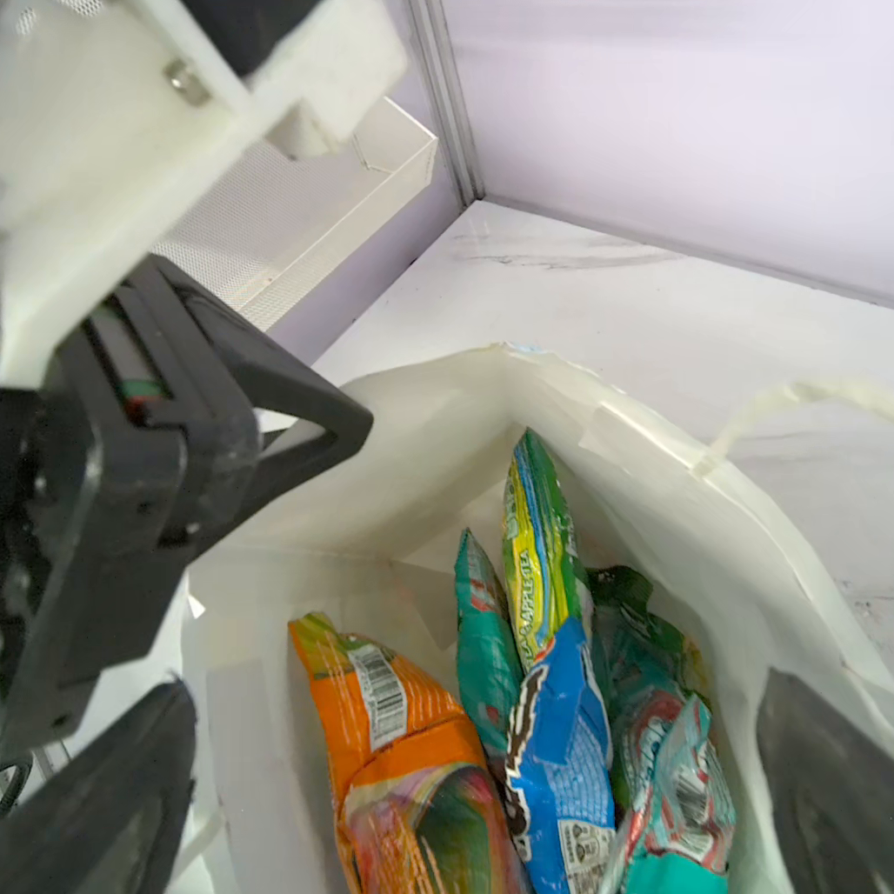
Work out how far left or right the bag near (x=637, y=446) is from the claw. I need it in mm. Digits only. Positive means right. 57
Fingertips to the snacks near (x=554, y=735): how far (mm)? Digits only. 130
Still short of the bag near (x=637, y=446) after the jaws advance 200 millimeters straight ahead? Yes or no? No.
